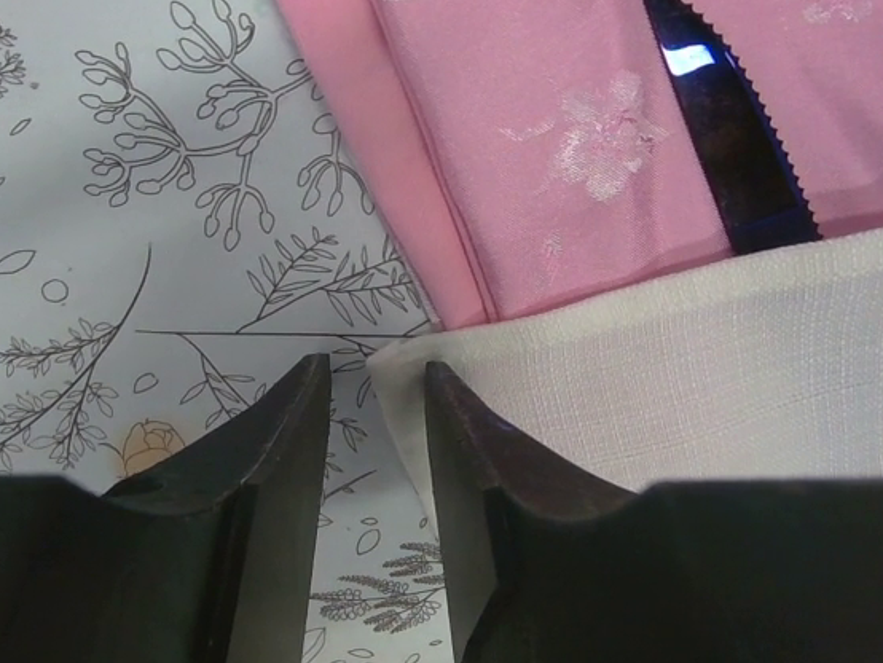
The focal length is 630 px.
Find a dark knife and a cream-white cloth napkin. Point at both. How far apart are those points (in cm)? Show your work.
Dark knife: pixel (746, 164), depth ≈ 13.5 cm
Cream-white cloth napkin: pixel (753, 365), depth ≈ 14.0 cm
Difference in the image plane ≈ 4.5 cm
Depth difference = 14.0 - 13.5 = 0.5 cm
Straight-line distance = √(difference in the image plane² + depth difference²) = √(4.5² + 0.5²) = 4.5 cm
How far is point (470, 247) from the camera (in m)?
0.137
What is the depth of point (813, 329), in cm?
13.6
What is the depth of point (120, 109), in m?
0.138
